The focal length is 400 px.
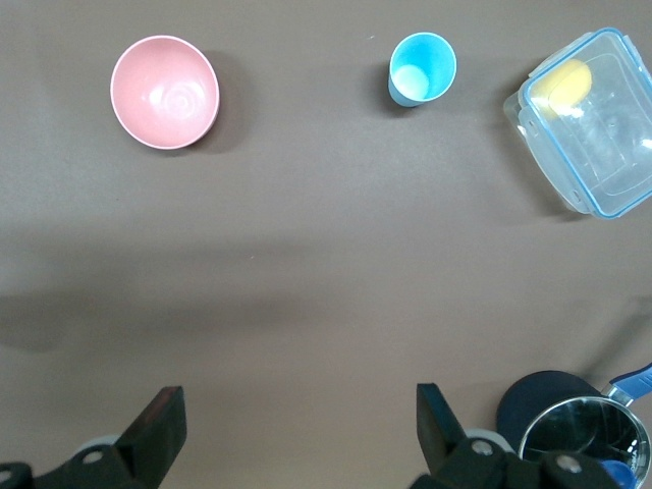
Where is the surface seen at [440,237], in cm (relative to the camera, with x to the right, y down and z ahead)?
(15.9, -1.2, 55.9)

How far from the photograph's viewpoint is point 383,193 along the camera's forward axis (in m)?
0.551

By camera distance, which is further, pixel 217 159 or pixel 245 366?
pixel 245 366

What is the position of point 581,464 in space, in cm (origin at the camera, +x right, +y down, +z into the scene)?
(6.0, 5.2, 9.2)

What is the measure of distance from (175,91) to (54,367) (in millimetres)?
448

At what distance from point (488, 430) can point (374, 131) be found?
0.477 m

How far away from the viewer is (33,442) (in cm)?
60.7

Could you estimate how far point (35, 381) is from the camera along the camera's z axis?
0.593 metres

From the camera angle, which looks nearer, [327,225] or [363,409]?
[327,225]

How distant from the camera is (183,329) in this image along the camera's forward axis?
0.580 meters

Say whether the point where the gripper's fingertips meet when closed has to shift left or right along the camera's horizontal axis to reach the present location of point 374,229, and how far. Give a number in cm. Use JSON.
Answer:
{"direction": "right", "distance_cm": 7.5}

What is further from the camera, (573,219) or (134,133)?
(573,219)

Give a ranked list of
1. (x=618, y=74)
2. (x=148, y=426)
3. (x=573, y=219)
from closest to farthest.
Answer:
(x=148, y=426) < (x=618, y=74) < (x=573, y=219)

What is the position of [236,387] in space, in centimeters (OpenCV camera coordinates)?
(-13.8, 21.3, 59.2)

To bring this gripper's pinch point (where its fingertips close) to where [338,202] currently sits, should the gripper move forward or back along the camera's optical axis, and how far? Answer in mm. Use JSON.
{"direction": "forward", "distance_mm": 389}

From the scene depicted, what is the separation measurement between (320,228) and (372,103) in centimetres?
18.5

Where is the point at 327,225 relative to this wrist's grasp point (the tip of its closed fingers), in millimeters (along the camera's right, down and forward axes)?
(9, -89, 394)

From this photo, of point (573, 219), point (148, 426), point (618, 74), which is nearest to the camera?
point (148, 426)

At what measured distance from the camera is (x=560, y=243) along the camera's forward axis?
0.558m

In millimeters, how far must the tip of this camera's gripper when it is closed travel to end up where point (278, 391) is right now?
461

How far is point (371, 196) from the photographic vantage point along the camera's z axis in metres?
0.552

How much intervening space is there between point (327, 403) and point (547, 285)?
367 mm

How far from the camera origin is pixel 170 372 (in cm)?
58.9

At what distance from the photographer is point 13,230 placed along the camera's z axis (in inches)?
22.12

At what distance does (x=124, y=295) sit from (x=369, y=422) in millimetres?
410

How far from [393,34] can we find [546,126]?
231mm

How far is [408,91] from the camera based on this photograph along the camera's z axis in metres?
0.526
